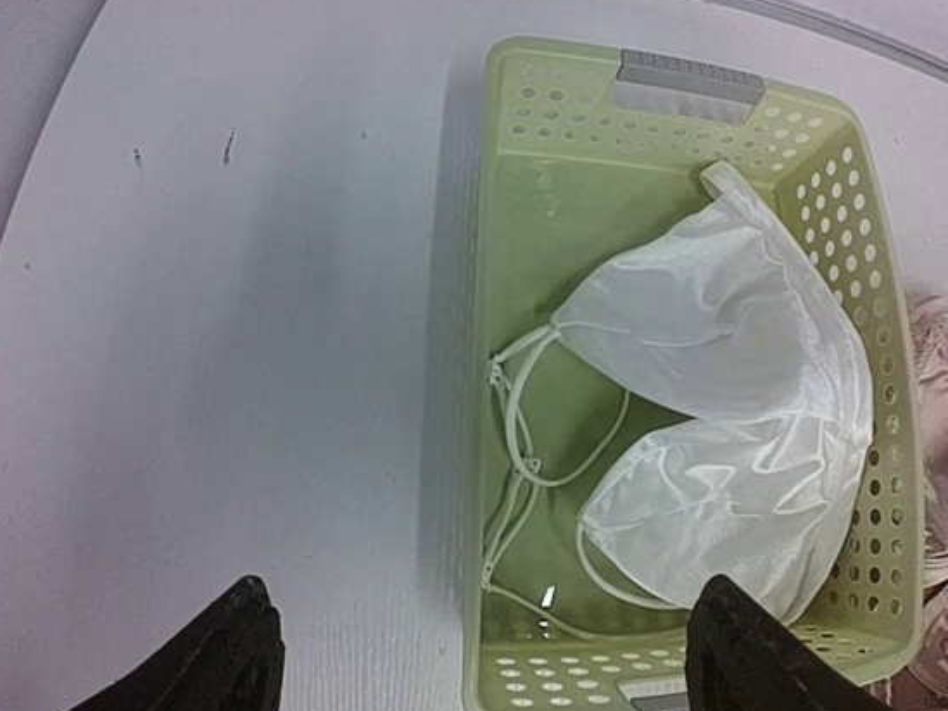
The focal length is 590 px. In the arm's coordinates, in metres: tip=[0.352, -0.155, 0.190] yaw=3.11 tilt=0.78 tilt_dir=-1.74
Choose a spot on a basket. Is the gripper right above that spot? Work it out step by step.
Basket: pixel (596, 152)
Where the gripper would land: (434, 546)
Error right in the picture ≈ 0.083 m
Error up in the picture ≈ 0.210 m
Picture right, in the arm's axes = (cos(yaw), sin(yaw)) = (cos(3.11), sin(3.11)) = (-1.000, 0.032)
Picture up, in the arm's axes = (-sin(yaw), cos(yaw)) = (-0.032, -1.000)
Move = error right × picture right + error up × picture up = 0.083 × (-1.000, 0.032) + 0.210 × (-0.032, -1.000) = (-0.090, -0.207) m
New position = tip + move = (0.352, -0.155) + (-0.090, -0.207) = (0.262, -0.362) m
Distance to move = √((-0.090)² + (-0.207)²) = 0.226 m
Lined up (within 0.02 m)? 0.226 ≥ 0.02, so no
